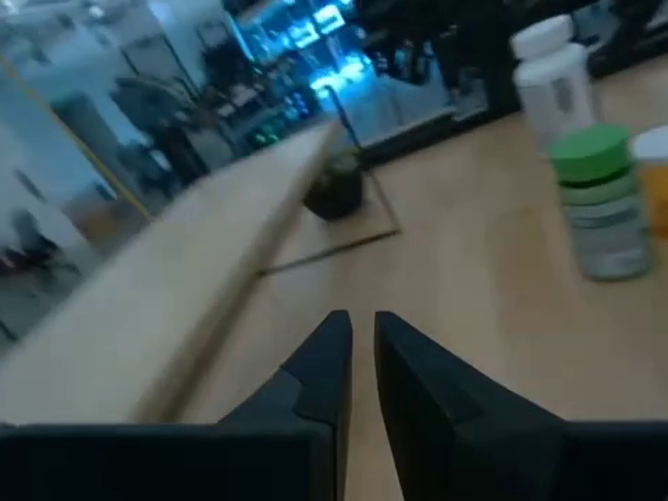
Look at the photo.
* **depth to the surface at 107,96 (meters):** 4.087
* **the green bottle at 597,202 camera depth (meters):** 0.279
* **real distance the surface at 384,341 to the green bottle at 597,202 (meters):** 0.247
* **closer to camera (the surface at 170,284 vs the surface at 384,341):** surface at 384,341
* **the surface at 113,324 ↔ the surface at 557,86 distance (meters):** 0.427
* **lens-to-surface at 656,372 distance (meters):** 0.237
